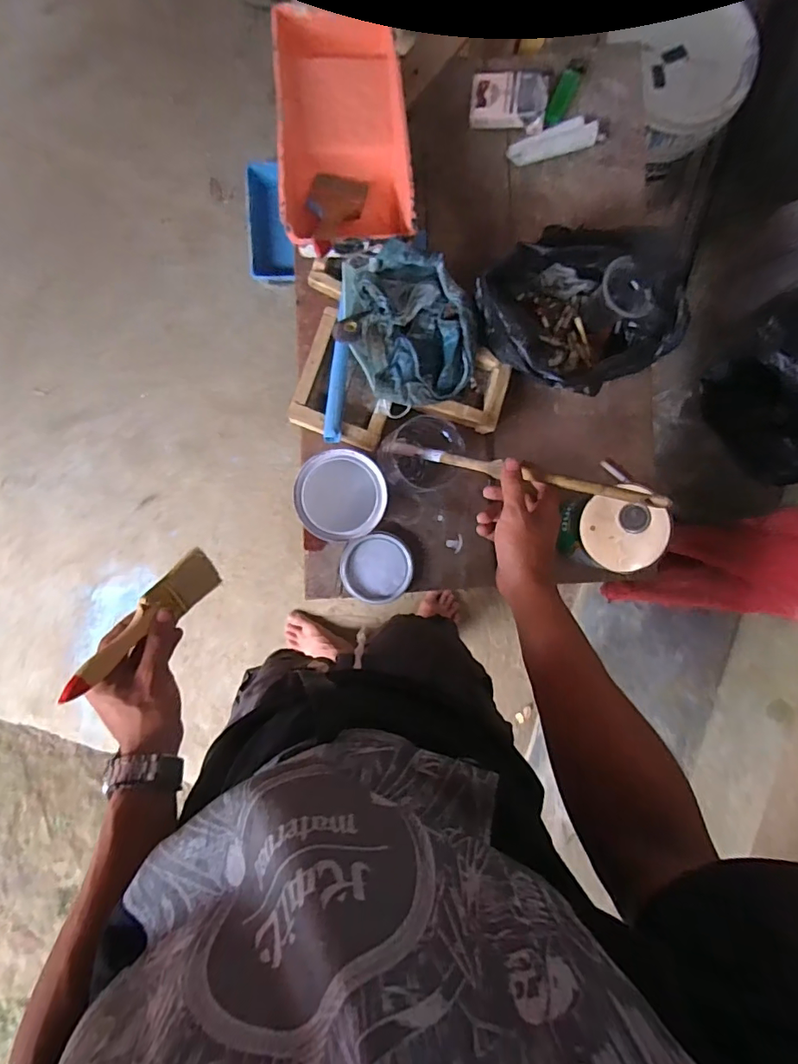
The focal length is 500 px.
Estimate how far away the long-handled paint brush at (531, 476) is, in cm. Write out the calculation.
Opposite edges: (390, 449), (671, 503)
Real size across the view ≈ 30.6 cm
Size in the image = √((671 - 390)² + (503 - 449)²) = 286 px
Depth = focal length × real size / size in the image = 500 × 30.6 / 286 = 53.5 cm
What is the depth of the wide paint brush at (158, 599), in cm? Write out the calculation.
Opposite edges: (58, 702), (215, 567)
Real size across the view ≈ 19.2 cm
Size in the image = √((215 - 58)² + (702 - 567)²) = 207 px
Depth = focal length × real size / size in the image = 500 × 19.2 / 207 = 46.4 cm
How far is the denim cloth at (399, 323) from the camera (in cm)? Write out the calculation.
Opposite edges: (407, 240), (407, 407)
Real size across the view ≈ 21.2 cm
Size in the image = 407 - 240 = 167 px
Depth = focal length × real size / size in the image = 500 × 21.2 / 167 = 63.5 cm
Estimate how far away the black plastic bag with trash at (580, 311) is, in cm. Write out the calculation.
Opposite edges: (476, 307), (687, 307)
Real size across the view ≈ 26.6 cm
Size in the image = 687 - 476 = 211 px
Depth = focal length × real size / size in the image = 500 × 26.6 / 211 = 63.0 cm
